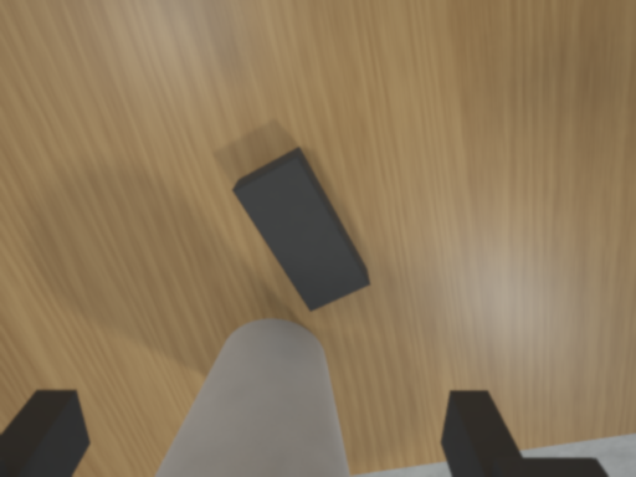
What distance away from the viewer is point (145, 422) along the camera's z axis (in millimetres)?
267

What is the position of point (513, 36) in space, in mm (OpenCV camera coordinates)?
(81, -83, 179)

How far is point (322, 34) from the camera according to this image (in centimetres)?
17.9

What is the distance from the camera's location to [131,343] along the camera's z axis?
0.243m

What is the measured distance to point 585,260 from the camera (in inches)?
8.71

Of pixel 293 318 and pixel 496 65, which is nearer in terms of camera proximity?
pixel 496 65

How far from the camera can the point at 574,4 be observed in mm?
174

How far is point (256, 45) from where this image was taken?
18.1 centimetres

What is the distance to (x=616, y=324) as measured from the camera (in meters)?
0.237

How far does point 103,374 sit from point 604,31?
0.989 ft

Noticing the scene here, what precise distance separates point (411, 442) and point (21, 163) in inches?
10.47

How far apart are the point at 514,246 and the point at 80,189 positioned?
214 mm

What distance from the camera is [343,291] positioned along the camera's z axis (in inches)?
8.17

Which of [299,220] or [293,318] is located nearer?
[299,220]

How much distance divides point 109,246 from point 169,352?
69 mm

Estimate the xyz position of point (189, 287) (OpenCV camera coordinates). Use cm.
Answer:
(-6.8, 2.6, 22.8)

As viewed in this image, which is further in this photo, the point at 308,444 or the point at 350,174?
the point at 350,174

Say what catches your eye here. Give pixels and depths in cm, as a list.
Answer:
- block [302, 230]: 19.5 cm
- cup [262, 410]: 16.6 cm
